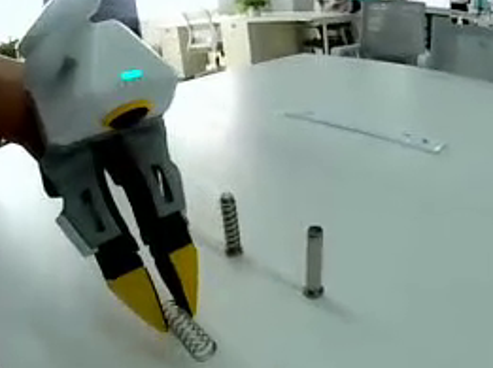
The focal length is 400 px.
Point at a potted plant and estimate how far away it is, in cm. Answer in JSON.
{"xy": [250, 2], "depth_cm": 412.6}
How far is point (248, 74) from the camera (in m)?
1.04
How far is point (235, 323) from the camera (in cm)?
28.8
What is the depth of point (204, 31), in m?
4.28
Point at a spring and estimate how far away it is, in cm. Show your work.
Location: (191, 336)
Edges: (165, 310), (210, 356)
Size in pixels = √((210 - 165)² + (356 - 310)²) = 64 px
Physical size ≈ 4.1 cm
Depth = focal length × physical size / size in pixels = 400 × 4.1 / 64 = 25.6 cm
